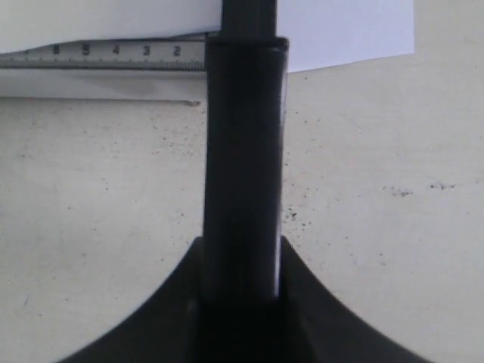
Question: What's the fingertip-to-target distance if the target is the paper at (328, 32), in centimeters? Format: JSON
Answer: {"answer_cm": 9.9}

